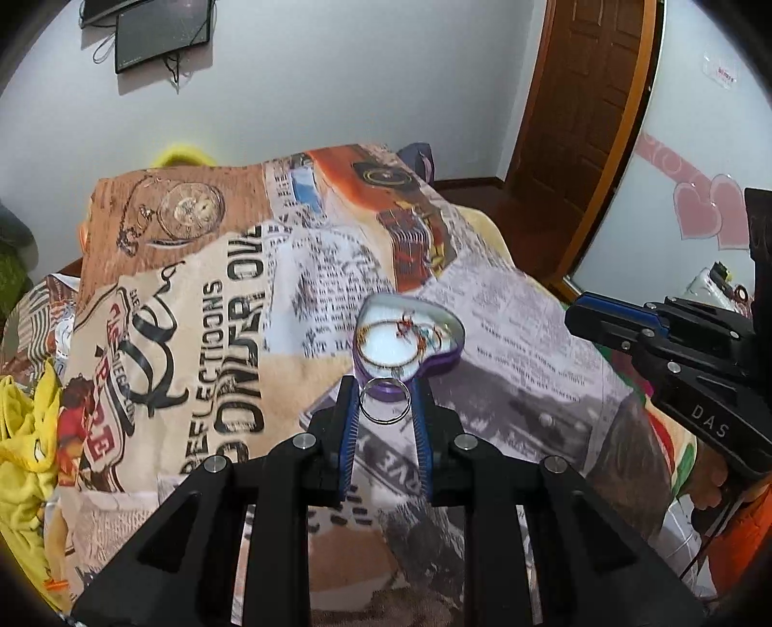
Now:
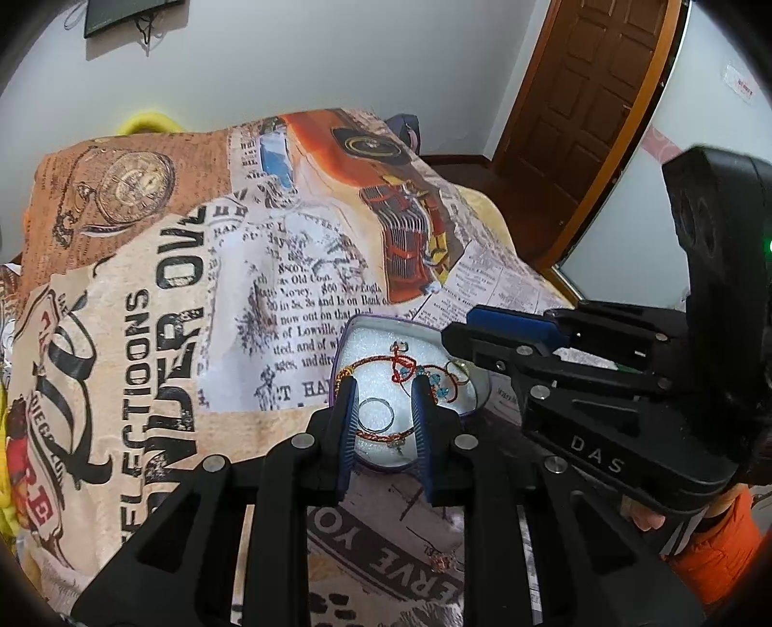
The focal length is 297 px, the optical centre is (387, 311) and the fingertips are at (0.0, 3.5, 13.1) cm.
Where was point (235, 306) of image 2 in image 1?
[289, 289]
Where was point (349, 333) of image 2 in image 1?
[367, 308]
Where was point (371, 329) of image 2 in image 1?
[382, 303]
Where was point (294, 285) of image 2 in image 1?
[328, 278]
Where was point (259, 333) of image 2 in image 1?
[305, 307]
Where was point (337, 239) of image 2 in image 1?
[358, 248]
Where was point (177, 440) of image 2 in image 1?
[245, 372]
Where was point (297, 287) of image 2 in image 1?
[331, 279]
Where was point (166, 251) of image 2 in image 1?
[234, 255]
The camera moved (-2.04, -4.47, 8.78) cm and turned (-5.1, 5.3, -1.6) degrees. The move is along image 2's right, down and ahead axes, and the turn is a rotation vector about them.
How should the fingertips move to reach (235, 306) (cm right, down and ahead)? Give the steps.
Match in image 1: (289, 289)
Lens distortion: small
With the camera's turn undone = (289, 289) rotated by (5.1, -5.3, 1.6) degrees = (257, 258)
Disparity in y = 258 - 306 = -48 px
Pixels from centre = 258 - 311 = -53 px
Depth = (focal length · move down - pixels from centre · move ahead) / disparity = (297 · (-4.47) - (-53) · 8.78) / (-48) = (-1327.59 - (-465.34)) / (-48) = -862.25 / (-48) = 18.0 cm
Right of the camera ≈ -10.1 cm
Down from the camera ≈ -0.3 cm
From the fingertips = (right, down, depth) - fingertips = (-10.1, -0.3, 18.0) - (0.0, 3.5, 13.1) = (-10.1, -3.8, 4.9) cm
If I closed now, would that point be between the fingertips? no
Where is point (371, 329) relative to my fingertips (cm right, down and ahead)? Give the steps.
Match in image 1: (382, 303)
Lens distortion: small
With the camera's turn undone = (382, 303) rotated by (5.1, -5.3, 1.6) degrees = (355, 276)
Disparity in y = 276 - 329 = -53 px
Pixels from centre = 276 - 311 = -35 px
Depth = (focal length · move down - pixels from centre · move ahead) / disparity = (297 · (-4.47) - (-35) · 8.78) / (-53) = (-1327.59 - (-307.3)) / (-53) = -1020.29 / (-53) = 19.3 cm
Right of the camera = (x - centre x) · depth / focal length = (371 - 387) · 19.3 / 297 = -1.0 cm
Down from the camera = (y - centre y) · depth / focal length = (329 - 311) · 19.3 / 297 = 1.2 cm
From the fingertips = (right, down, depth) - fingertips = (-1.0, 1.2, 19.3) - (0.0, 3.5, 13.1) = (-1.0, -2.3, 6.2) cm
If I closed now, would that point be between the fingertips? no
